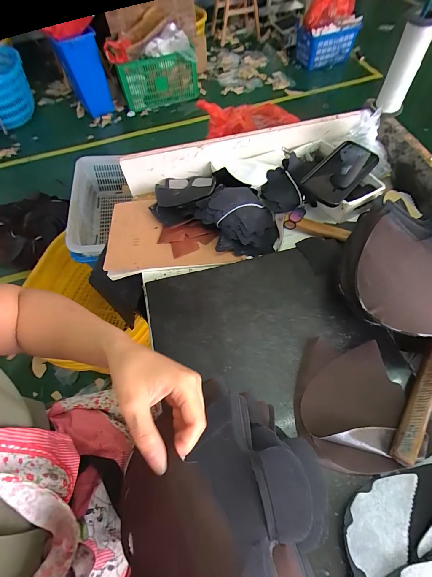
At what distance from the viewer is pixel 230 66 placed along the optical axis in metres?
1.64

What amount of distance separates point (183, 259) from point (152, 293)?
8.7cm

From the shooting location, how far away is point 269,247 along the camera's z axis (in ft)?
1.65

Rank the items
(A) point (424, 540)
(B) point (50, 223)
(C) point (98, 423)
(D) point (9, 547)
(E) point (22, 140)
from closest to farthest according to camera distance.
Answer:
(D) point (9, 547)
(A) point (424, 540)
(C) point (98, 423)
(B) point (50, 223)
(E) point (22, 140)

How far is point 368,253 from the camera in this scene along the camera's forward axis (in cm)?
37.7

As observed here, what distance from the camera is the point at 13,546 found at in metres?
0.19

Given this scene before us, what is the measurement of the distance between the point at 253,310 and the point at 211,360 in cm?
10.2

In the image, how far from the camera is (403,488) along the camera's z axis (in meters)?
0.28

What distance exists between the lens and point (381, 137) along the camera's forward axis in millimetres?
564

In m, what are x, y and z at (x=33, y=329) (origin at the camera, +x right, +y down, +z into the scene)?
(-0.211, 0.050, 0.319)

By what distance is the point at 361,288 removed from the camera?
352 mm

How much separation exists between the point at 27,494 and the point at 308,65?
2.21 meters

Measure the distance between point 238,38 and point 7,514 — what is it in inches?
89.06

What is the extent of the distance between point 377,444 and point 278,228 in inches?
14.23

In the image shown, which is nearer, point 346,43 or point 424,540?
point 424,540

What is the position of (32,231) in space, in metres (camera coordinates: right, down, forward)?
(-0.956, -0.287, 1.490)

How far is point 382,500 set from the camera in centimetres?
27.8

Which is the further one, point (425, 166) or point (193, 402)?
point (425, 166)

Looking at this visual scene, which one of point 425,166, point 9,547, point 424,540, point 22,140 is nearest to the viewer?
point 9,547

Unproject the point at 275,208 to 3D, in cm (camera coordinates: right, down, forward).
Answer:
(11.3, -14.7, 53.5)

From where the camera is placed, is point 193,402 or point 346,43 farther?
point 346,43

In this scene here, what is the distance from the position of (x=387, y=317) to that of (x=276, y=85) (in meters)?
1.88

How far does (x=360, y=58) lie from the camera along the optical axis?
183.0 cm
